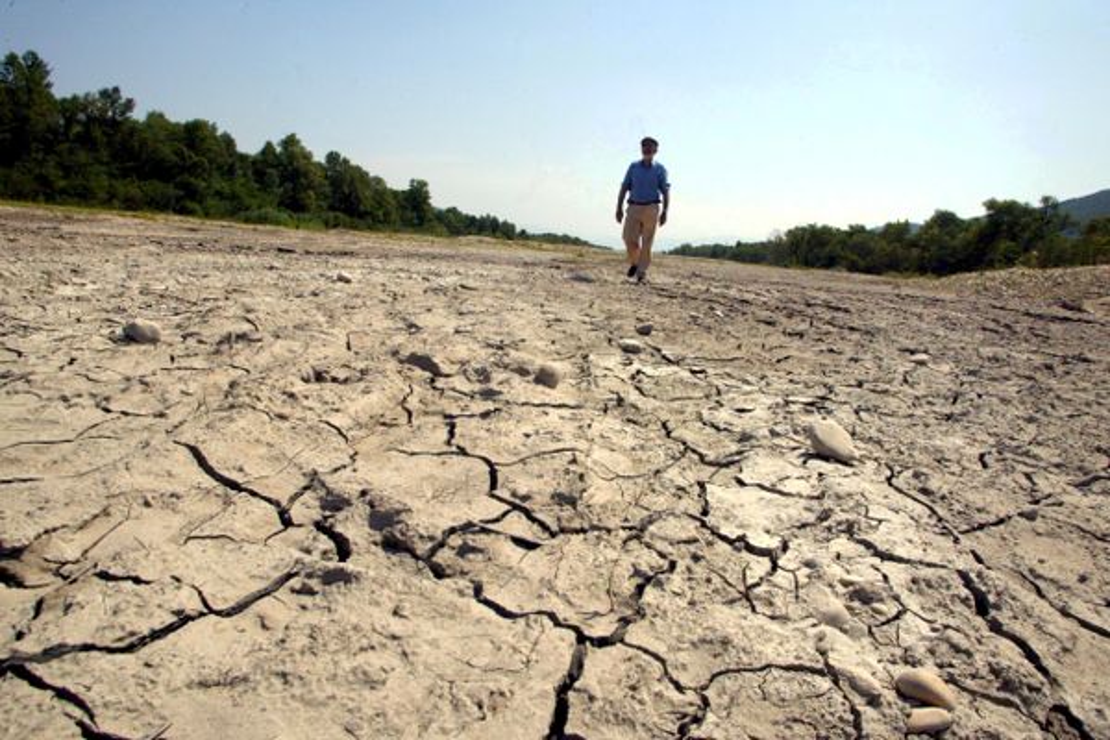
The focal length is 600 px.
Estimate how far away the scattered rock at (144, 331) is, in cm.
270.5
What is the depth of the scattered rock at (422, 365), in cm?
282.2
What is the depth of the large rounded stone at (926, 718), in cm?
118.3
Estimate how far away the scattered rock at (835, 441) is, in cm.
230.7
